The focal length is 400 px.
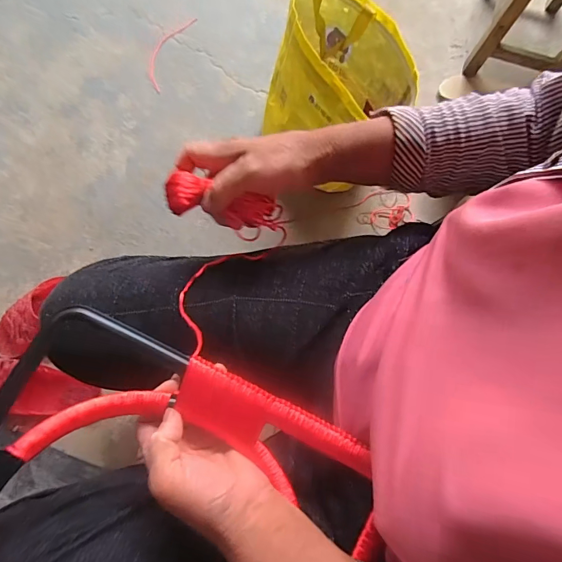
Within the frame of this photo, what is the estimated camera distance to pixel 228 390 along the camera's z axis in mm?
330

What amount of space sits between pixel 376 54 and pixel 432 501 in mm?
727

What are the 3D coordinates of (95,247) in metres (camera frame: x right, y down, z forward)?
(-0.376, -0.067, 0.779)

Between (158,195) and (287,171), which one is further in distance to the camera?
(158,195)

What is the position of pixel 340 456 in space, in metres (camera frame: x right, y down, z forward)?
(0.047, 0.144, 0.329)

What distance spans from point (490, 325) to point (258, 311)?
0.194 m

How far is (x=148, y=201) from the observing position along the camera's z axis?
807mm

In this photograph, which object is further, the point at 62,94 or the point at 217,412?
the point at 62,94

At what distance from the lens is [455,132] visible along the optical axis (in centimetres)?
36.4

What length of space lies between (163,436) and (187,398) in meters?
0.040

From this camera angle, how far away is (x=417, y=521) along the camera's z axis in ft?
0.787

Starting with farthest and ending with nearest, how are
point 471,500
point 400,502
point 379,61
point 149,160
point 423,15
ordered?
point 423,15
point 149,160
point 379,61
point 400,502
point 471,500

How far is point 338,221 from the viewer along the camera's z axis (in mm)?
867

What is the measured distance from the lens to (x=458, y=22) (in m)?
0.983

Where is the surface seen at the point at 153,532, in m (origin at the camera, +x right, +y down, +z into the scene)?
(-0.108, 0.211, 0.320)

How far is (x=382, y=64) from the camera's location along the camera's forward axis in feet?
2.416

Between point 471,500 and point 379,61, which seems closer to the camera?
point 471,500

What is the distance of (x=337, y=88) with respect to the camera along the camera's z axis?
629 mm

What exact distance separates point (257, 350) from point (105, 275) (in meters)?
0.185

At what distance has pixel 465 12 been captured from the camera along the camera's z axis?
3.240 ft

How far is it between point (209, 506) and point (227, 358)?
5.11 inches

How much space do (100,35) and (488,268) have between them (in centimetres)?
98.7

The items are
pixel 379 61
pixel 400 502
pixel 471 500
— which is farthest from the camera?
pixel 379 61
